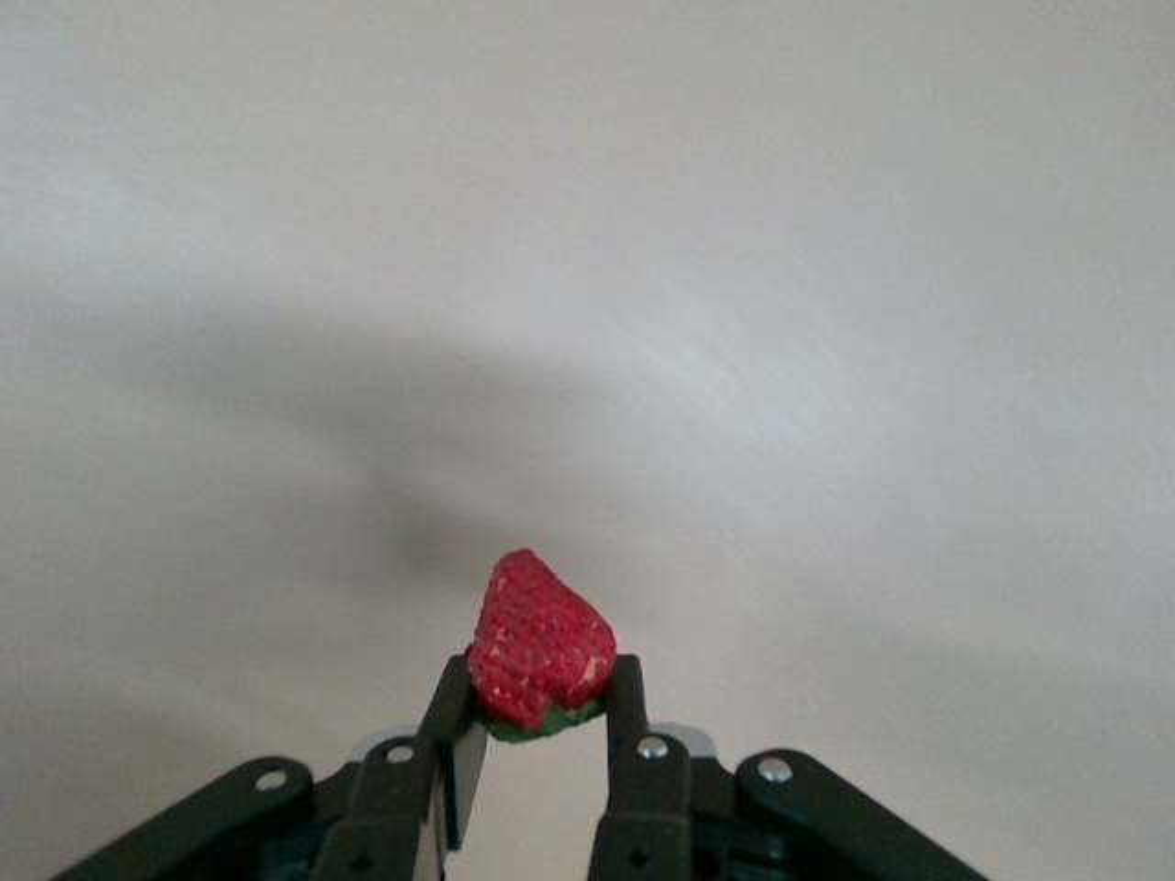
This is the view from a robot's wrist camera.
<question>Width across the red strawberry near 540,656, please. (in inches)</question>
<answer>1 in</answer>
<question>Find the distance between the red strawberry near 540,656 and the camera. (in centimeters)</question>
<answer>14 cm</answer>
